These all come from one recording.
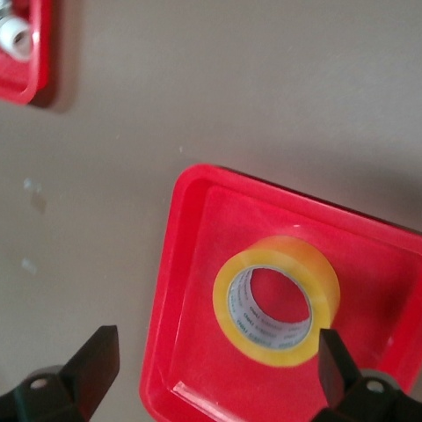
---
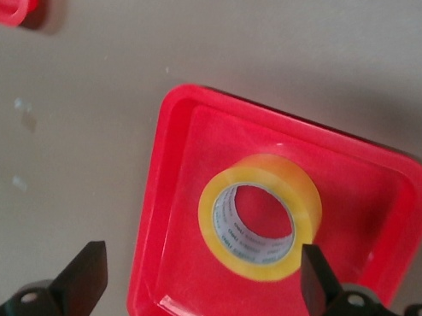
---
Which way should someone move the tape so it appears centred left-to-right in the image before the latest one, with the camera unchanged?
left
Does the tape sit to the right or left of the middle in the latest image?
right
